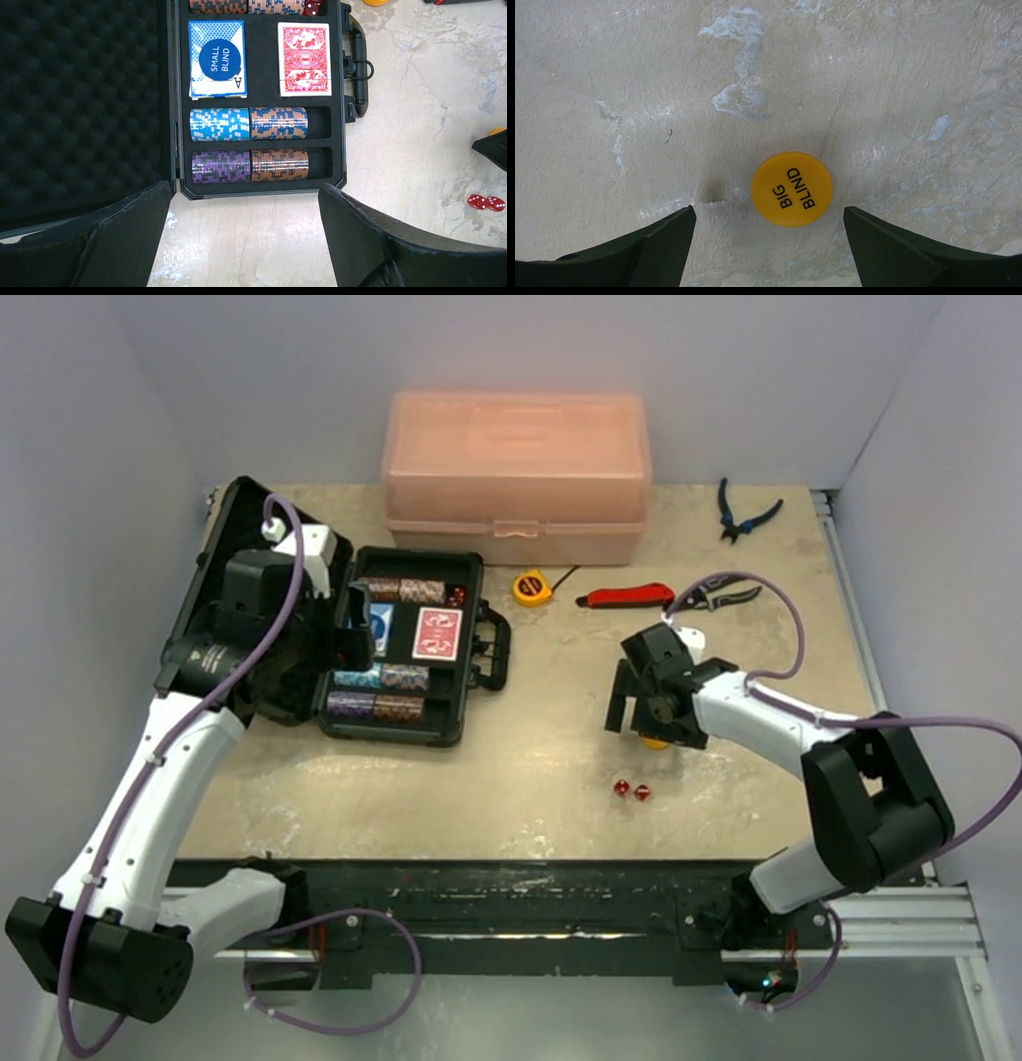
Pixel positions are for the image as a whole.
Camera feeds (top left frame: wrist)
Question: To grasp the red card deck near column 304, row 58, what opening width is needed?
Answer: 6.4 centimeters.

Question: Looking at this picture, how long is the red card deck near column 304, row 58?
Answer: 9.0 centimeters.

